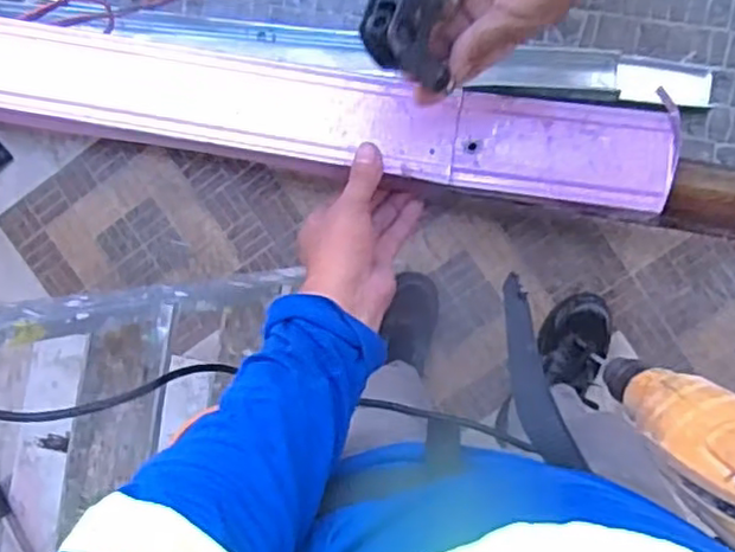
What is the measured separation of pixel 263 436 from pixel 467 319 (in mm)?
988

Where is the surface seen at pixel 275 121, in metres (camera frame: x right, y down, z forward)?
(-0.073, -0.118, 0.577)

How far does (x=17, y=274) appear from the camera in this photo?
1.448 meters

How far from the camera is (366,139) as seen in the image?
0.578 m

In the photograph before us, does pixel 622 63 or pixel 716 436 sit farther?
pixel 622 63

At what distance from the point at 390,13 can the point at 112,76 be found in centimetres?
24.8

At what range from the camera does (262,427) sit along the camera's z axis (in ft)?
1.382

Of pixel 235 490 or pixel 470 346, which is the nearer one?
pixel 235 490

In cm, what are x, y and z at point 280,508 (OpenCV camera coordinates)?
(-4.9, 12.6, 40.4)

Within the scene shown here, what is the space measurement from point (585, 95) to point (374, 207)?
0.825 m

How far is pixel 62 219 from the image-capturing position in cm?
140.2

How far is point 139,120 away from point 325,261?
20.3 centimetres

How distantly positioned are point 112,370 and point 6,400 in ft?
2.873

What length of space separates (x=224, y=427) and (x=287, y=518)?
0.202 ft

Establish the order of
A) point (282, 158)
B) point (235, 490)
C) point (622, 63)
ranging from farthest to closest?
point (622, 63), point (282, 158), point (235, 490)

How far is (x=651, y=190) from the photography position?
570mm

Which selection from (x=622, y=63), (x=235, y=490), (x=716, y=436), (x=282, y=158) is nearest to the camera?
(x=235, y=490)

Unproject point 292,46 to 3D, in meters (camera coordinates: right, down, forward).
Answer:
(-0.140, -0.406, 1.343)

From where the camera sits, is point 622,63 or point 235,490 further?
point 622,63

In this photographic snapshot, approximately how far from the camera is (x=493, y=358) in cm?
137.5

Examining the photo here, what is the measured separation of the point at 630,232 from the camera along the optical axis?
1366mm

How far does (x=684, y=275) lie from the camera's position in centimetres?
138.7

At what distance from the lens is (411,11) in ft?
1.490
